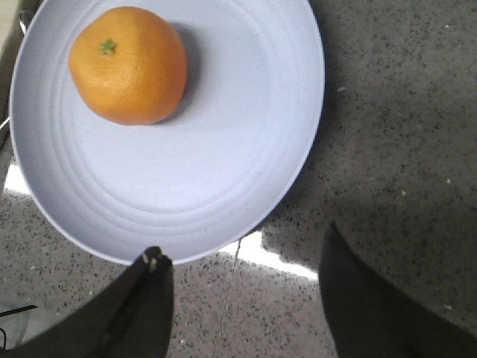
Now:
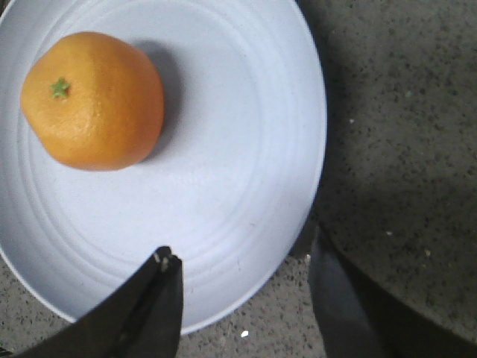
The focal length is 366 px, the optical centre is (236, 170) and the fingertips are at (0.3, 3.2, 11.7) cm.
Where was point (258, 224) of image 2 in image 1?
[264, 172]
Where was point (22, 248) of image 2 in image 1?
[51, 197]
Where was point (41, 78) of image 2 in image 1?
[90, 39]
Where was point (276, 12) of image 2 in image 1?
out of view
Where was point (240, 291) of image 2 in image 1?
[246, 224]
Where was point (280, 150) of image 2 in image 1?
[284, 111]
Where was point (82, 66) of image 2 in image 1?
[127, 29]
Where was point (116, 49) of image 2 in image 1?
[154, 19]
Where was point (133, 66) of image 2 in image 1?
[168, 34]
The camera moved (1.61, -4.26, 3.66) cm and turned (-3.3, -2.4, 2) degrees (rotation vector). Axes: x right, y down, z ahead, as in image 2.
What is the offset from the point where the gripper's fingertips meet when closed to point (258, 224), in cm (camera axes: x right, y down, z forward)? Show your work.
In image 1: (264, 172)
Lens distortion: small
With the camera's turn undone = (264, 172) rotated by (3.3, 2.4, -2) degrees = (279, 150)
Shift in y = 150 - 224 = -74 px
Pixels from centre = 150 - 170 = -20 px
Depth = (focal length * move down - pixels from centre * move ahead) / shift = (366 * (-4.26) - (-20) * 3.66) / (-74) = (-1559.16 - (-73.2)) / (-74) = -1485.96 / (-74) = 20.1 cm
Right of the camera = (x - centre x) * depth / focal length = (258 - 236) * 20.1 / 366 = 1.2 cm
Down from the camera = (y - centre y) * depth / focal length = (224 - 170) * 20.1 / 366 = 3.0 cm
From the fingertips = (right, down, depth) - fingertips = (1.2, 3.0, 20.1) - (0.3, 3.2, 11.7) = (0.9, -0.2, 8.4) cm
Would the fingertips close on that exact spot? no
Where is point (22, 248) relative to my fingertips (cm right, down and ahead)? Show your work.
In image 1: (51, 197)
Lens distortion: small
With the camera's turn undone = (51, 197) rotated by (3.3, 2.4, -2) degrees = (71, 182)
Shift in y = 182 - 248 = -66 px
Pixels from centre = 182 - 170 = 12 px
Depth = (focal length * move down - pixels from centre * move ahead) / shift = (366 * (-4.26) - 12 * 3.66) / (-66) = (-1559.16 - 43.92) / (-66) = -1603.08 / (-66) = 24.3 cm
Right of the camera ≈ -14.1 cm
Down from the camera ≈ 5.1 cm
From the fingertips = (right, down, depth) - fingertips = (-14.1, 5.1, 24.3) - (0.3, 3.2, 11.7) = (-14.4, 1.9, 12.6) cm
Would the fingertips close on that exact spot? no
